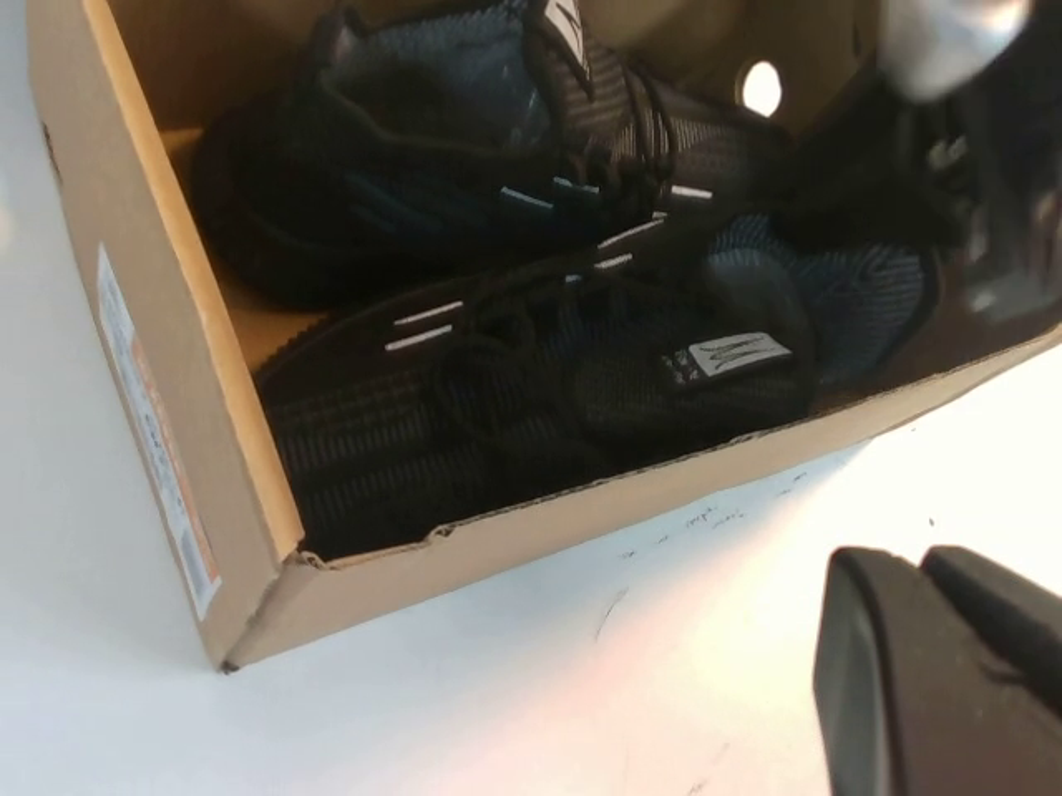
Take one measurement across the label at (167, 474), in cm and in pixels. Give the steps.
Actual size ~ 11.4 cm
Edges: (97, 264), (210, 601)
Apparent size = sqrt((210 - 97)**2 + (601 - 264)**2) = 355 px
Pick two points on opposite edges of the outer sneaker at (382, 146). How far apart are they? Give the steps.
Actual size ~ 19.1 cm
Edges: (193, 190), (659, 83)
Apparent size = sqrt((659 - 193)**2 + (190 - 83)**2) = 478 px
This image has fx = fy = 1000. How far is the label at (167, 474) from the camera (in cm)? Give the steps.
Depth = focal length * actual size / apparent size = 1000 * 11.4 / 355 = 32.1 cm
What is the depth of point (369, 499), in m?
0.319
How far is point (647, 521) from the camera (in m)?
0.426
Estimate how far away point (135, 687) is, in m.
0.325
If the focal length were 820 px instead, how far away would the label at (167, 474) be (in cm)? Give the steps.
Depth = focal length * actual size / apparent size = 820 * 11.4 / 355 = 26.3 cm
